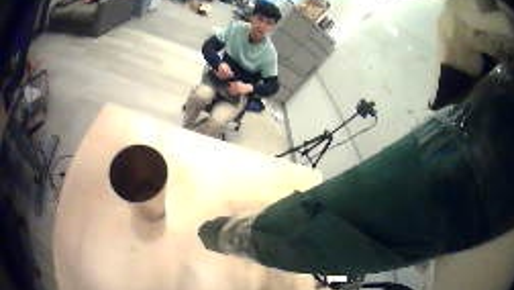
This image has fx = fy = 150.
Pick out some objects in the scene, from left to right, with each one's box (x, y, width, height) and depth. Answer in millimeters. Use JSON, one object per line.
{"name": "brown cup", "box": [110, 145, 57, 76], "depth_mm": 257}
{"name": "gray cabinet", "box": [271, 8, 64, 94], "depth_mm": 1819}
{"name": "black tripod", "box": [275, 100, 100, 67], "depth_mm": 1159}

